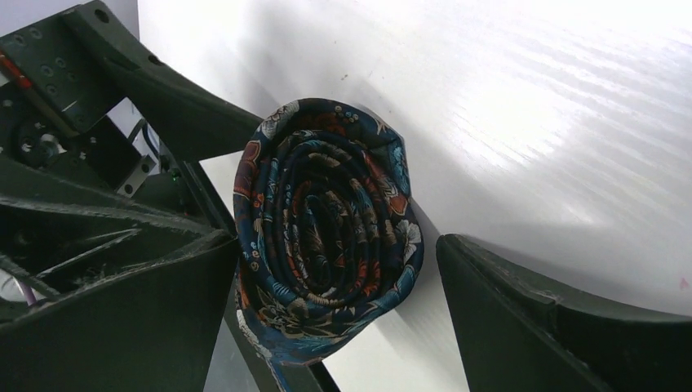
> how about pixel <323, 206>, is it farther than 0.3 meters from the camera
no
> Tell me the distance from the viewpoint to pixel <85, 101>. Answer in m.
Somewhere near 0.188 meters.
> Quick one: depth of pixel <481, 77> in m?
0.128 meters from the camera.
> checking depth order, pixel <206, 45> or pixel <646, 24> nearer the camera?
The closer one is pixel <646, 24>.
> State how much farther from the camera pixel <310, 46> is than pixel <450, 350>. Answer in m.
My estimate is 0.038 meters.
